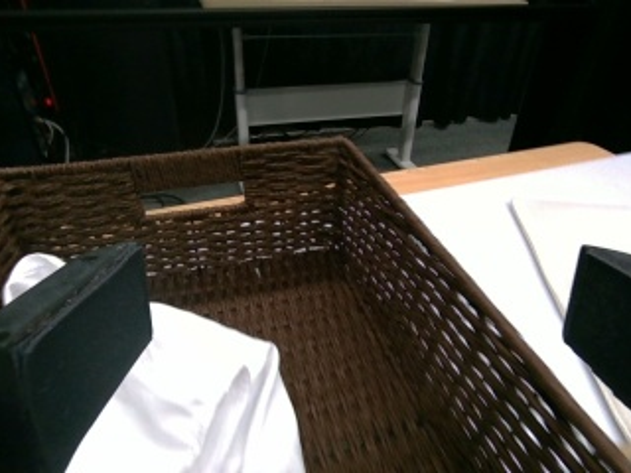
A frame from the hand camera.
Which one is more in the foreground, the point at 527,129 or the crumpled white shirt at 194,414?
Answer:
crumpled white shirt at 194,414
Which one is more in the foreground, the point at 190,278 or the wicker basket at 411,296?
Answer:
wicker basket at 411,296
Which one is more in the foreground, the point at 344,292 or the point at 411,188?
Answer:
point at 344,292
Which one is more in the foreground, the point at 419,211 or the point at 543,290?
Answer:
point at 543,290
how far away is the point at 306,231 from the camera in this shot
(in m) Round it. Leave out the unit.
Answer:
0.39
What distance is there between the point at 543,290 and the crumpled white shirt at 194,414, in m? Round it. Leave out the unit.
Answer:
0.32
